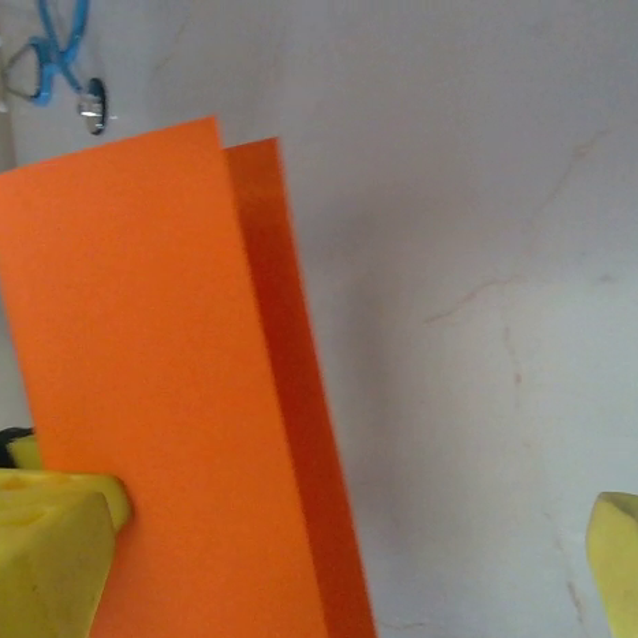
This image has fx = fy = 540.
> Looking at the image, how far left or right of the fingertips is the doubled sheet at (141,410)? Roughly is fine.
Left by 6 cm
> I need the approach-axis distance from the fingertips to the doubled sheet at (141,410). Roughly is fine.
~6 cm
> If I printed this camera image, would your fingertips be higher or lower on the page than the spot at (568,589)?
Higher
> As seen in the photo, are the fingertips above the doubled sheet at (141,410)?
No
